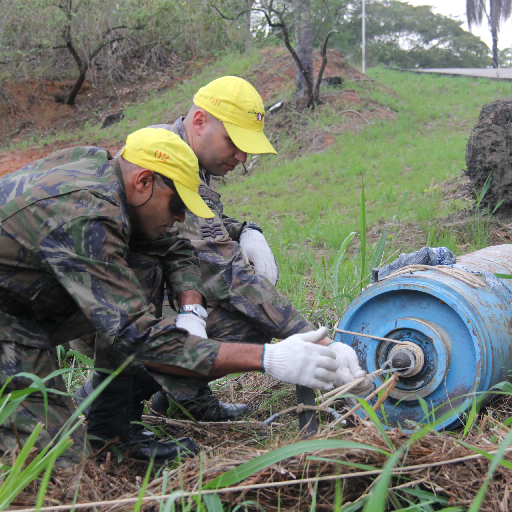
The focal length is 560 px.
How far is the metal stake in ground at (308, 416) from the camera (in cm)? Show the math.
Endpoints: (305, 386), (309, 435)
True size ≈ 16.9 cm
Size in pixels = √((309 - 305)² + (435 - 386)²) = 49 px
Depth = focal length · true size / size in pixels = 560 · 16.9 / 49 = 193.1 cm
